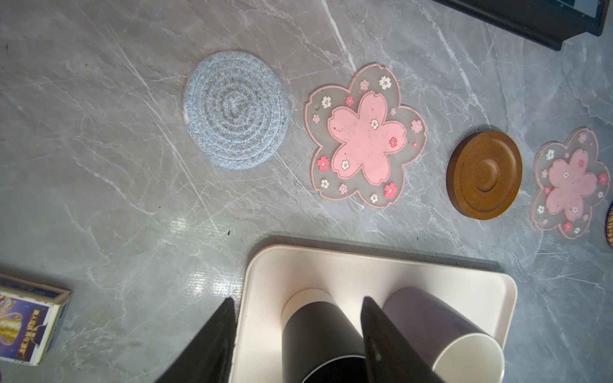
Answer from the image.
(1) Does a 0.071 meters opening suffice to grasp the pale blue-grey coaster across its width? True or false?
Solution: false
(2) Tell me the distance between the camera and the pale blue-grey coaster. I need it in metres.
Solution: 0.218 meters
